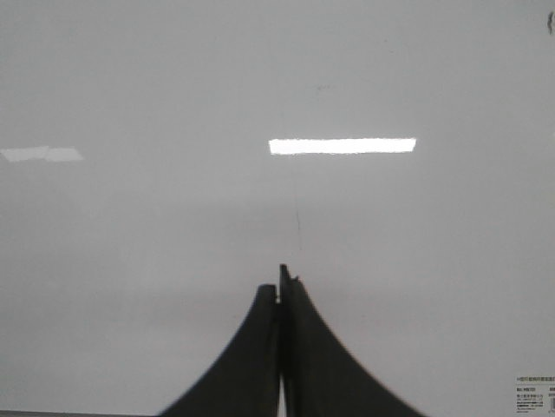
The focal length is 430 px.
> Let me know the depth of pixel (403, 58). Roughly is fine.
31 cm
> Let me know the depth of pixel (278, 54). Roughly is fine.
31 cm
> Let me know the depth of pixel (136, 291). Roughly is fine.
32 cm
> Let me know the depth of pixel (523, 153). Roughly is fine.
30 cm
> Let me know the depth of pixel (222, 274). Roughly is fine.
31 cm
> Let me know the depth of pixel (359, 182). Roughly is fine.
31 cm
